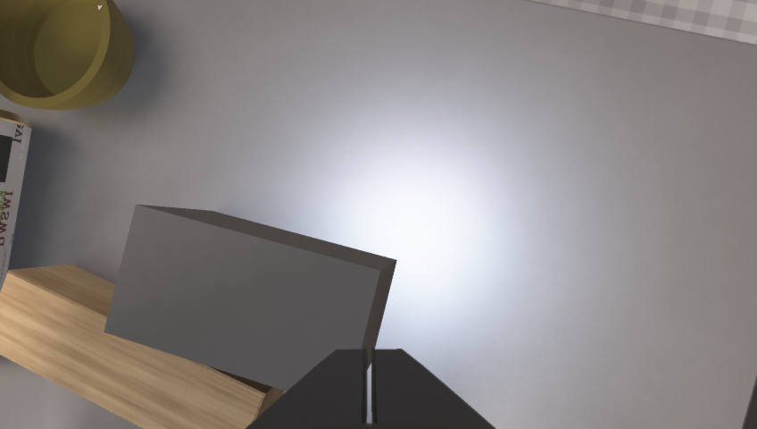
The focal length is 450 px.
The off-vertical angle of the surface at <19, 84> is 12 deg.
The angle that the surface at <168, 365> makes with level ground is 0 deg.
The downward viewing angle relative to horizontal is 81 deg.
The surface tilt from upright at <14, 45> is 16 deg.
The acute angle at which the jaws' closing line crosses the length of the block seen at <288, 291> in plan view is 14 deg.
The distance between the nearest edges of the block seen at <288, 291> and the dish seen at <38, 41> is 7.2 cm.
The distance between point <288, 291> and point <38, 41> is 19.8 cm.
